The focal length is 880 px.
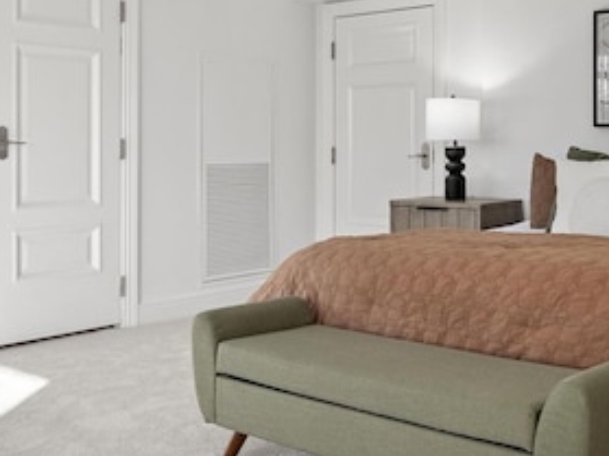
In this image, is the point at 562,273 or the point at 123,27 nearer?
the point at 562,273

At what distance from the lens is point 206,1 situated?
218 inches

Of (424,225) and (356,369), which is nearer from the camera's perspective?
(356,369)

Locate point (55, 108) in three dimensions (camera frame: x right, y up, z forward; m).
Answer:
(-1.31, 0.65, 4.88)

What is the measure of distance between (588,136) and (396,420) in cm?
298

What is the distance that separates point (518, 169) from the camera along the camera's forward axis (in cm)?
521

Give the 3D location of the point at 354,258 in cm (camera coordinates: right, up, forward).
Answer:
(19, -11, 327)

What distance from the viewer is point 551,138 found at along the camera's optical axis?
5.03 m

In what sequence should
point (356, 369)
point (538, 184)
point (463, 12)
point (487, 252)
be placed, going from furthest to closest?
point (463, 12) → point (538, 184) → point (487, 252) → point (356, 369)

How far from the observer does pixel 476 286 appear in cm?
287

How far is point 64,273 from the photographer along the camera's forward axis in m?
5.00

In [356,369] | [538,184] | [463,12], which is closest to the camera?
[356,369]

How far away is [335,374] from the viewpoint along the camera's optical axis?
2549mm

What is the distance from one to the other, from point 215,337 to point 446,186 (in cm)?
264

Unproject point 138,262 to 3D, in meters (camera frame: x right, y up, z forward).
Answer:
(-0.95, -0.20, 5.32)

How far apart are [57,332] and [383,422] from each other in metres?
2.99

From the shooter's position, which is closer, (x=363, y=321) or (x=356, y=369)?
(x=356, y=369)

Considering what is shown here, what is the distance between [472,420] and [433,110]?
311 cm

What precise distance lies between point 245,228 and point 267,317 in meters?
2.83

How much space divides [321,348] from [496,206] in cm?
242

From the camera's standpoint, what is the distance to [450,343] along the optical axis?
9.38ft

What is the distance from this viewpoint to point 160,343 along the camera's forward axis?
482 cm

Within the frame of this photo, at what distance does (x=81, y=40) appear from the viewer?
4.95 metres
